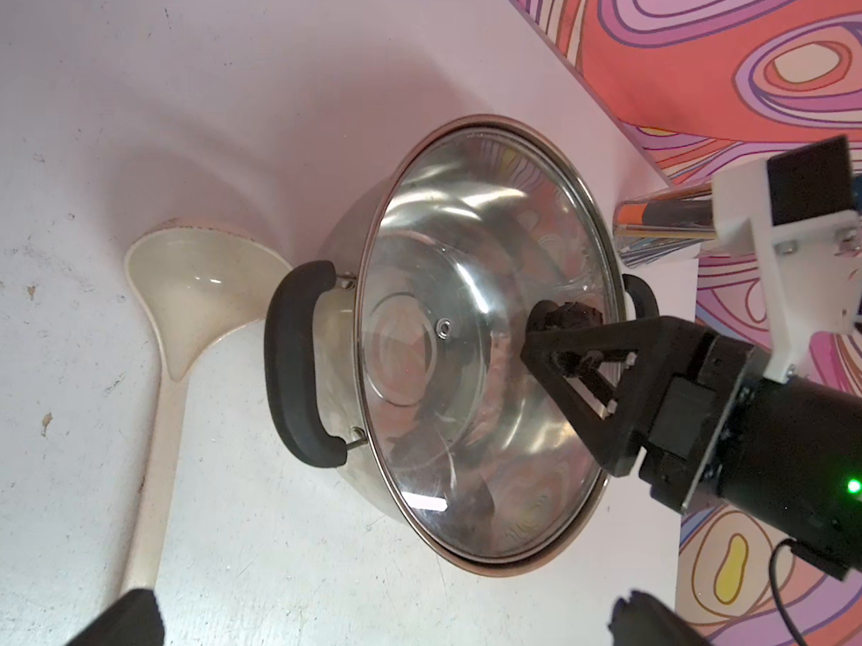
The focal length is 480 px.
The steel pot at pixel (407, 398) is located 292 mm from the end effector's fingertips.
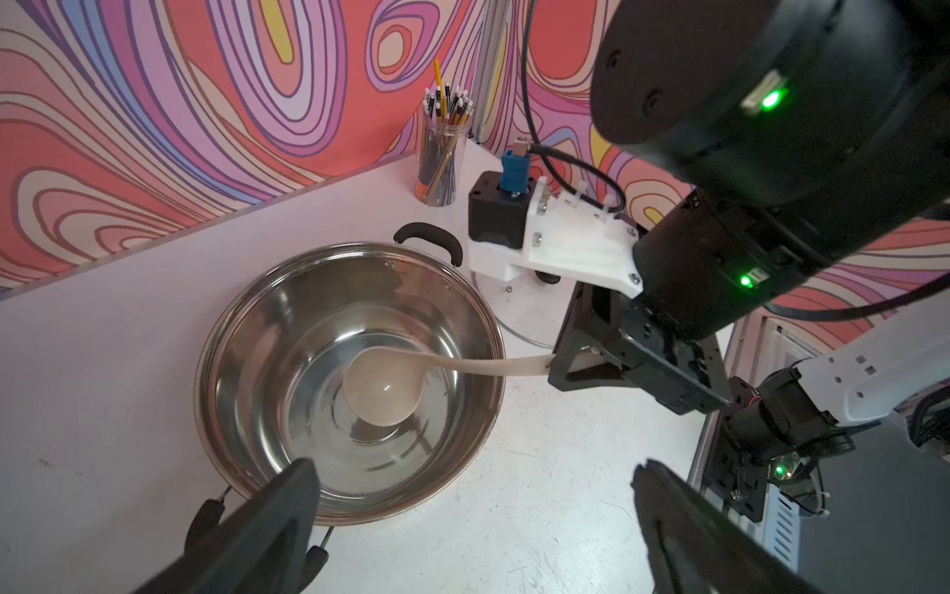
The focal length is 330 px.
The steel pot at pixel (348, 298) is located 346 mm from the end effector's fingertips.
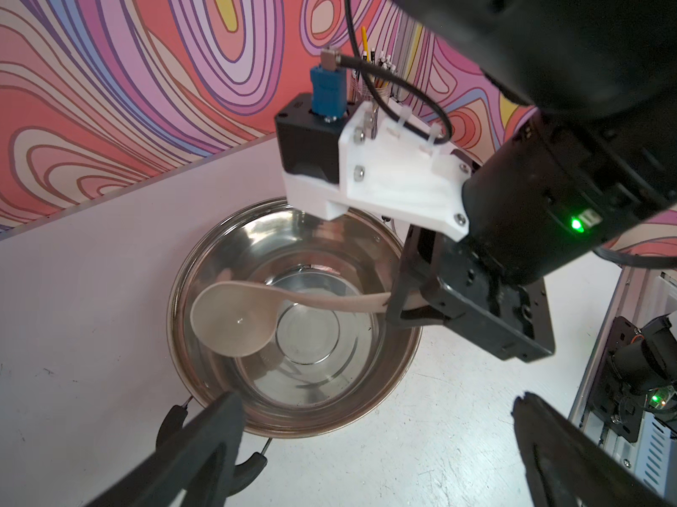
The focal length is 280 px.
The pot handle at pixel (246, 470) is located 185 mm from the end effector's fingertips.
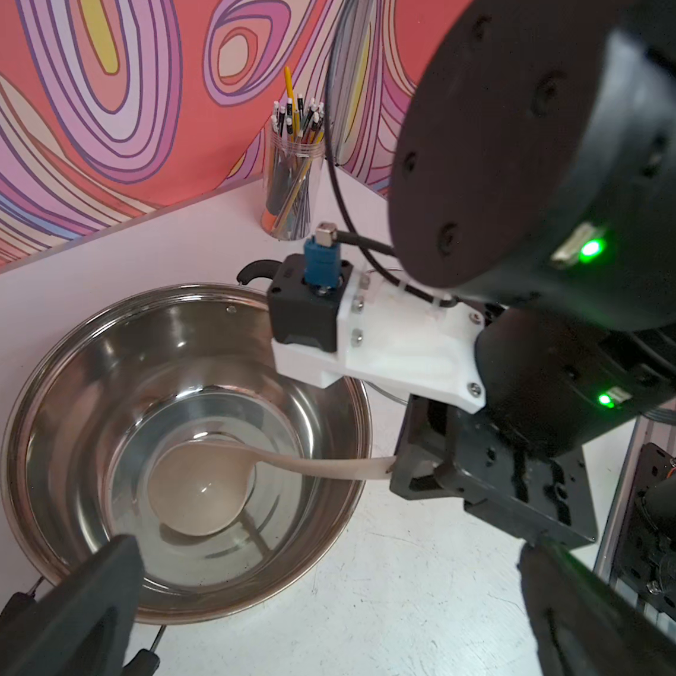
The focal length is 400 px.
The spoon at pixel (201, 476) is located 330 mm from the end effector's fingertips.
